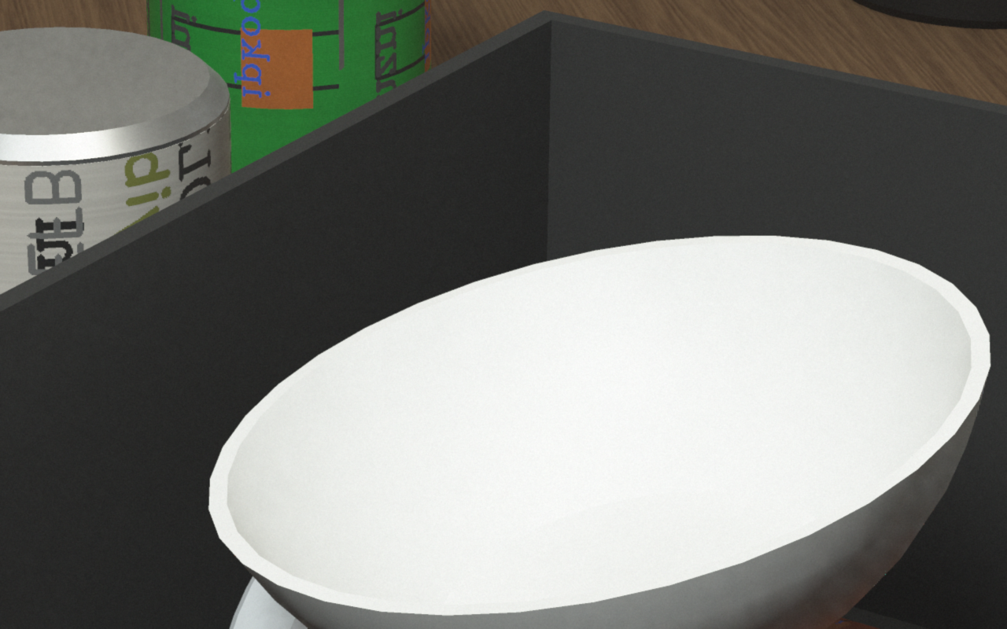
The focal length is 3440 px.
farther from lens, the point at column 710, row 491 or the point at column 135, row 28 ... The point at column 135, row 28
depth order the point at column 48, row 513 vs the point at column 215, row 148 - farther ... The point at column 215, row 148
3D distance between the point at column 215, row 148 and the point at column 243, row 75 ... 183 mm
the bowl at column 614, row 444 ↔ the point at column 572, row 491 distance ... 12 mm
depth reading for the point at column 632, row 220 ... 728 mm
